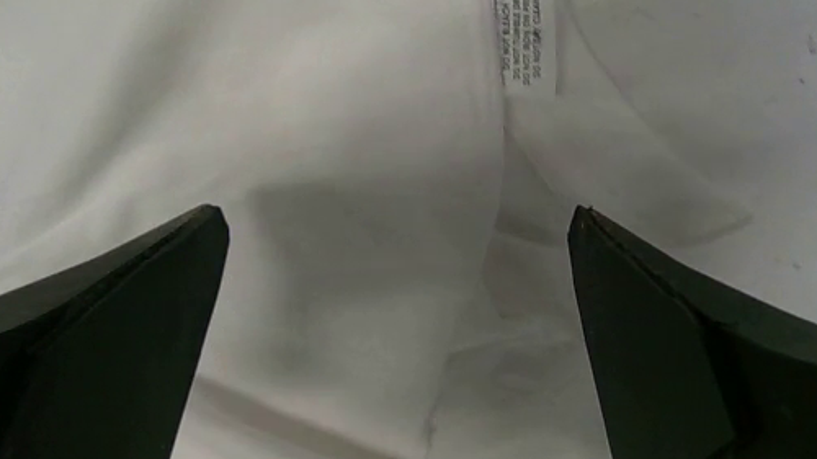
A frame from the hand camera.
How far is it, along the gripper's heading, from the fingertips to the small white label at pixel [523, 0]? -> 46 millimetres
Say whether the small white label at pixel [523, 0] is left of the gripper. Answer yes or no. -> No
